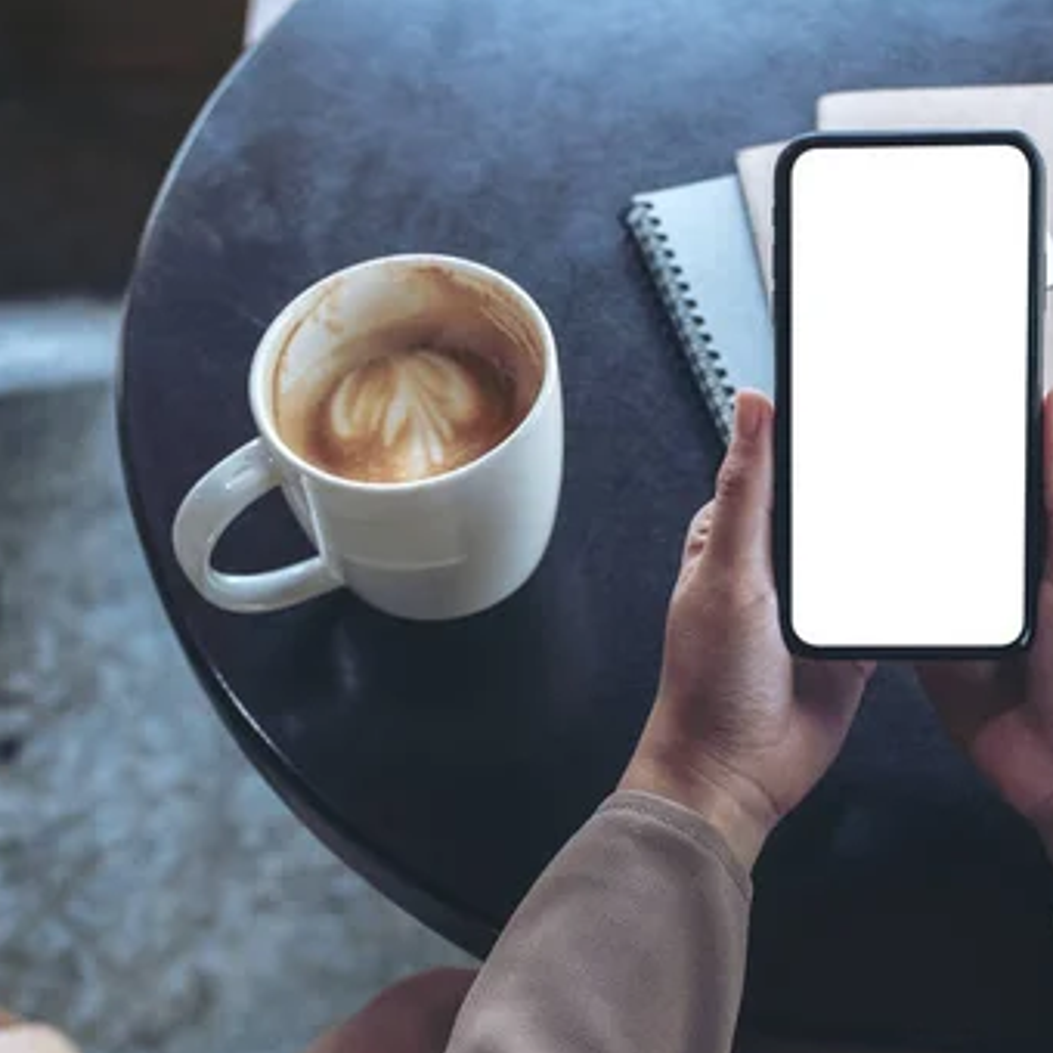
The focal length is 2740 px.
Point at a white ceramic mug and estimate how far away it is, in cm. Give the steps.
Position in the image: (407, 518)
Endpoints: (243, 611), (543, 320)
Span in the image = sqrt((543 - 243)**2 + (611 - 320)**2) = 418 px
Physical span ~ 13.7 cm
Depth = focal length * physical span / span in the image = 2740 * 13.7 / 418 = 89.8 cm
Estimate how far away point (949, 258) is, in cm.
86.0
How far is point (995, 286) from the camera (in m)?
0.860
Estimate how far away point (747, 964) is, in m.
0.878
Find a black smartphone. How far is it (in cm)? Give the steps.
Position in the image: (905, 394)
Endpoints: (905, 655), (912, 134)
Span in the image = sqrt((912 - 905)**2 + (655 - 134)**2) = 521 px
Physical span ~ 16.4 cm
Depth = focal length * physical span / span in the image = 2740 * 16.4 / 521 = 86.2 cm
